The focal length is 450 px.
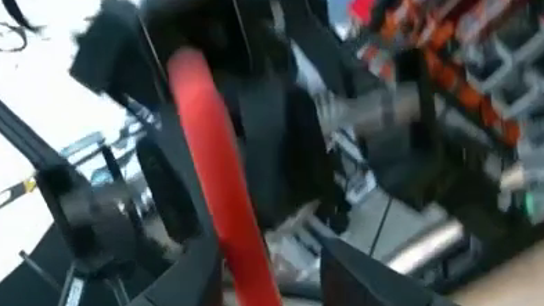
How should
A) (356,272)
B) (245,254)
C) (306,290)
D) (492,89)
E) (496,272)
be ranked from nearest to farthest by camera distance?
(356,272) → (245,254) → (496,272) → (306,290) → (492,89)

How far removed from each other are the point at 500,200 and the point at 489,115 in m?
1.892

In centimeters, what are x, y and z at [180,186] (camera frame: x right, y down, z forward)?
(-3.9, 1.4, 18.7)

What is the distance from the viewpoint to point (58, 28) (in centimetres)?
336.5

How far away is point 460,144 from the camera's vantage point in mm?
434

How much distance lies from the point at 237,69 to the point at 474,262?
35.2cm

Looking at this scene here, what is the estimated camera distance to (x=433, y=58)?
2148mm

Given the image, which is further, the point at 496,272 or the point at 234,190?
the point at 496,272

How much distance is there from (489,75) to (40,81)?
2831mm

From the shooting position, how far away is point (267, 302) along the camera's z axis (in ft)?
0.353

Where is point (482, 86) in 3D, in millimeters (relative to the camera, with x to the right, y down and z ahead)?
(864, -272, 1961)

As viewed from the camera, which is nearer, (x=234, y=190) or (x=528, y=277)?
(x=234, y=190)

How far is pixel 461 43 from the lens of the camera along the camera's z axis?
198.4 centimetres

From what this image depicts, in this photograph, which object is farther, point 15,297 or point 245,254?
point 15,297

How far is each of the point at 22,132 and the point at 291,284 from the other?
1.451 ft

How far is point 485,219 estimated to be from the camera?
0.434 metres

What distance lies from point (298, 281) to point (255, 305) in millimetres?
466

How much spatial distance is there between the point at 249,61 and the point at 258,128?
44 millimetres

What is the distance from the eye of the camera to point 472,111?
86.26 inches

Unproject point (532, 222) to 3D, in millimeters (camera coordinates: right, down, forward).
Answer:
(228, 62, 415)

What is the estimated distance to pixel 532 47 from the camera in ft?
5.904

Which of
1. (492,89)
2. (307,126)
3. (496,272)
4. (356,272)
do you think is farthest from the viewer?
(492,89)

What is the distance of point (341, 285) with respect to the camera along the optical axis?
0.089 m
